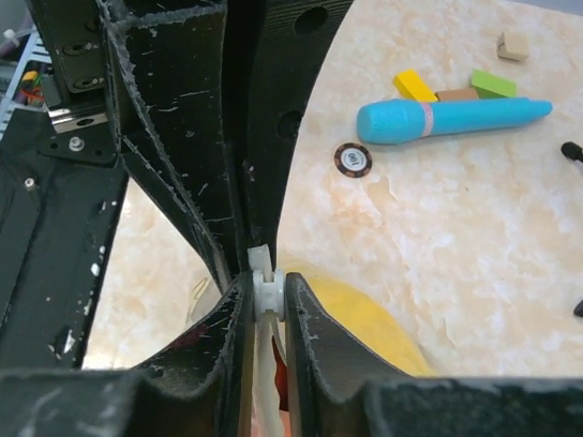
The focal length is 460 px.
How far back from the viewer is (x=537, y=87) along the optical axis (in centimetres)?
56.8

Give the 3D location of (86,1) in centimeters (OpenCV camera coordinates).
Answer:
(-4.2, -4.4, 9.2)

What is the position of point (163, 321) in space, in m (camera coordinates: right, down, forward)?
(-0.107, 0.086, 0.385)

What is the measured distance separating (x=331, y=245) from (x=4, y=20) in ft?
1.34

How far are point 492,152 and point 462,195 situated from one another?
0.07 metres

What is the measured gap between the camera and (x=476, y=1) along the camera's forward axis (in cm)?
61.2

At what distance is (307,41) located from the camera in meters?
0.10

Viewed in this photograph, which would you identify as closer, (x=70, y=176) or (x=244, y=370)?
(x=244, y=370)

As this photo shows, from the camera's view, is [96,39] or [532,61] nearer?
[96,39]

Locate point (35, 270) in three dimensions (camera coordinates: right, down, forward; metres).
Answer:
(-0.212, 0.043, 0.379)

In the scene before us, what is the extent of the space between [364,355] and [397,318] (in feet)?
1.15

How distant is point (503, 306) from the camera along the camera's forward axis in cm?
44.2

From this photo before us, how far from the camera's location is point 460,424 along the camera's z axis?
3.2cm

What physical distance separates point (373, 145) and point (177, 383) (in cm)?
44.7

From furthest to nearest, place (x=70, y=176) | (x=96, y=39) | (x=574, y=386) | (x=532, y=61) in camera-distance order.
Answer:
(x=532, y=61), (x=70, y=176), (x=96, y=39), (x=574, y=386)

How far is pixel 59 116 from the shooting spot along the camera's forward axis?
152 mm

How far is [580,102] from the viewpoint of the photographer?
22.46 inches

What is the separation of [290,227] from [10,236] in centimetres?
24.2

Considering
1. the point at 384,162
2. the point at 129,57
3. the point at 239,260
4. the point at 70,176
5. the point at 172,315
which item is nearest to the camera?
the point at 129,57

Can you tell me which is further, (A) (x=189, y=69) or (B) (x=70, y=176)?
(B) (x=70, y=176)

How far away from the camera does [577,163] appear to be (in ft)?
1.74

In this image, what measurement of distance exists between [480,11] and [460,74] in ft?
0.40

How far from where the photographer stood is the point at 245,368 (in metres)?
0.10
